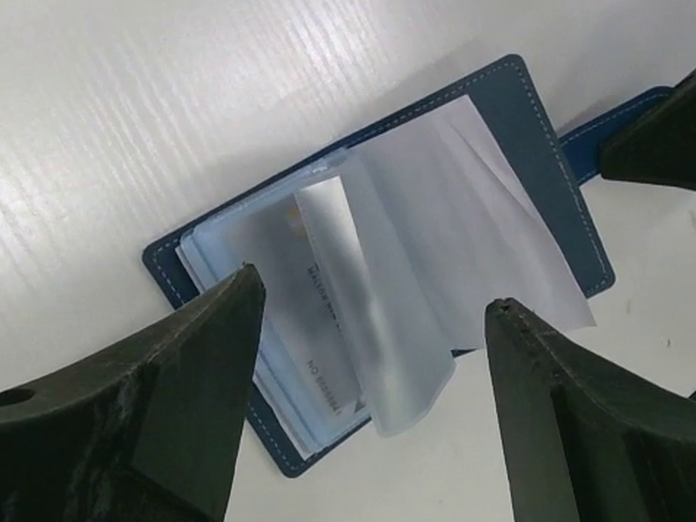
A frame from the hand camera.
Tell me if the printed card at (310, 336) is beyond 50 cm from the camera.
No.
From the camera's point of view, which is nearer: the spot at (143, 255) or the spot at (666, 199)?
The spot at (143, 255).
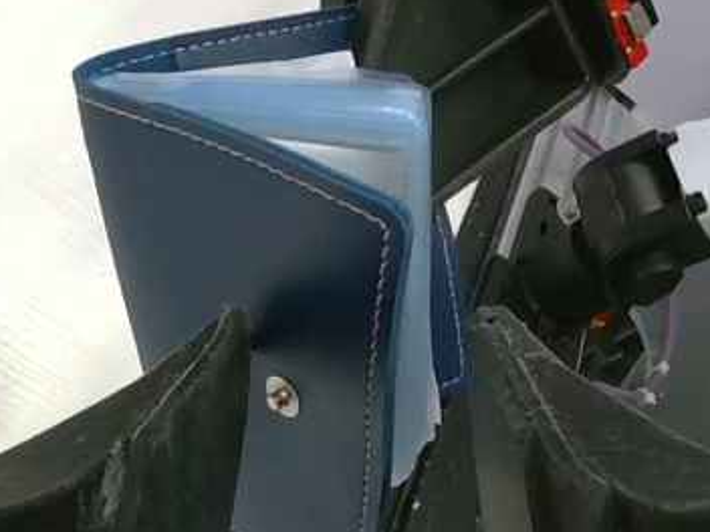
Tell me if the spot at (682, 188) is beyond 100 cm from the camera.
No.
From the camera's point of view, which is nearer: the spot at (573, 13) or the spot at (11, 75)?
The spot at (573, 13).
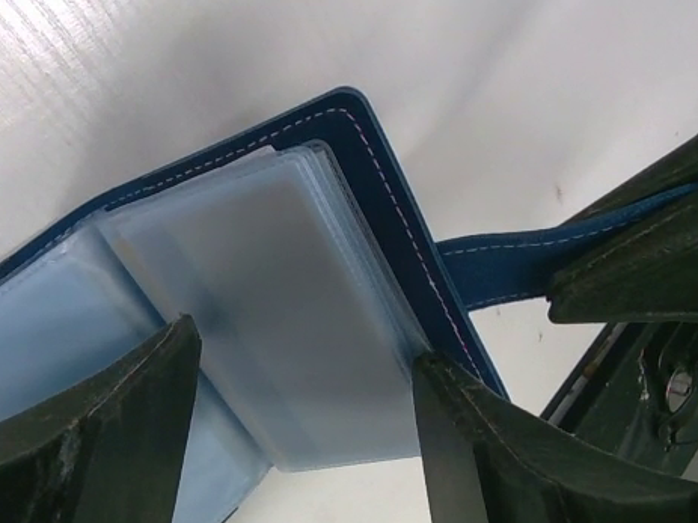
Tell me if the pages at (284, 284) is beyond 20 cm from the camera.
No.
From the camera's point of view, which is nearer: the spot at (421, 85) or the spot at (299, 273)?
The spot at (299, 273).
